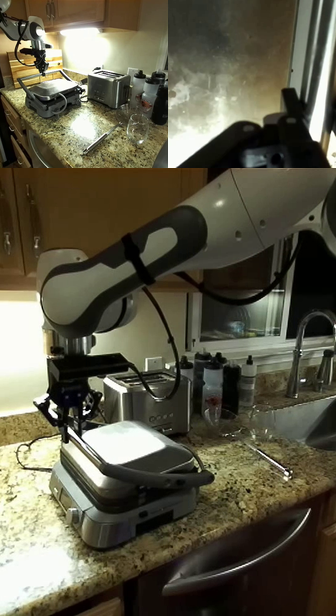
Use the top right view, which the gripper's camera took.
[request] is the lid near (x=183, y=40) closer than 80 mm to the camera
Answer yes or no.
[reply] no
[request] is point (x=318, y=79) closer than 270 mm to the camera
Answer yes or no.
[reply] yes
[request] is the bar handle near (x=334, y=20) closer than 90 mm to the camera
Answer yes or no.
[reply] no
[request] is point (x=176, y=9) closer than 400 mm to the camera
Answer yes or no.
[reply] yes
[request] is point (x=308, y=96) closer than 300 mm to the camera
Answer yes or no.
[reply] yes
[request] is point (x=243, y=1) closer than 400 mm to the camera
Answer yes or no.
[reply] yes
